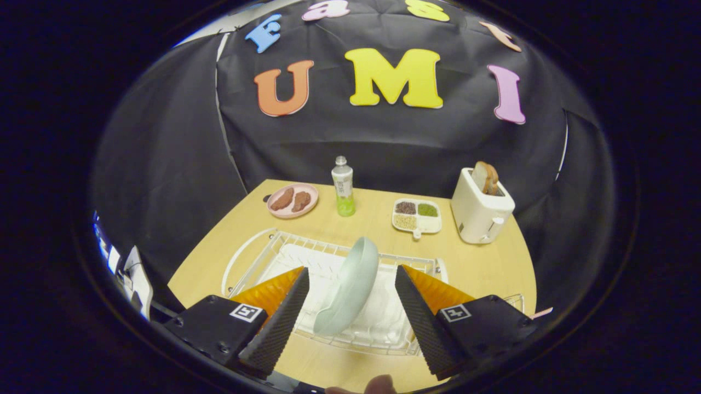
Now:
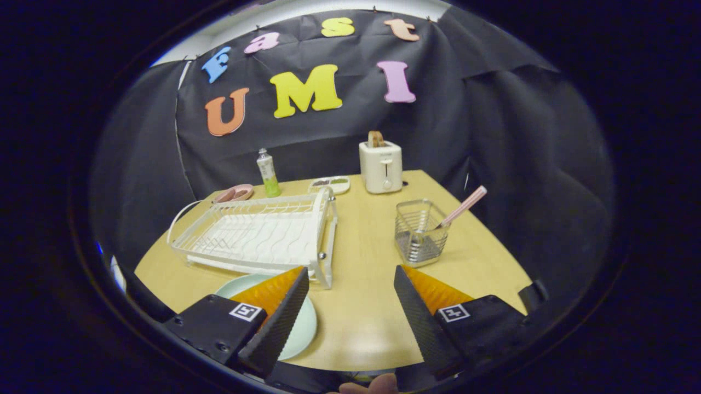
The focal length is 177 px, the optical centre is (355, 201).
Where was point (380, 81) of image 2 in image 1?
[491, 89]
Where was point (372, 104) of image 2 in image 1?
[478, 115]
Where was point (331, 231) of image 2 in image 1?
hidden
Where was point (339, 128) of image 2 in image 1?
[434, 136]
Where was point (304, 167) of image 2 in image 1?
[383, 173]
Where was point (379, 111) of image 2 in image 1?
[485, 126]
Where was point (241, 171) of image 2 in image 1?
[301, 160]
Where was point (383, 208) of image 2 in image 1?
[472, 261]
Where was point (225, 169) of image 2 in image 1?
[281, 156]
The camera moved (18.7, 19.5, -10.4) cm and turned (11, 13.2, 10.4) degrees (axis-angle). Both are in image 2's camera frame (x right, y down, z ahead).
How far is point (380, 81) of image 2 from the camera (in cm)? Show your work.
Same point in image 1: (491, 89)
Lens distortion: too large to triangulate
Estimated depth ≈ 65.3 cm
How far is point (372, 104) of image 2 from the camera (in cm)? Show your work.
Same point in image 1: (478, 115)
Lens distortion: too large to triangulate
Estimated depth ≈ 71.2 cm
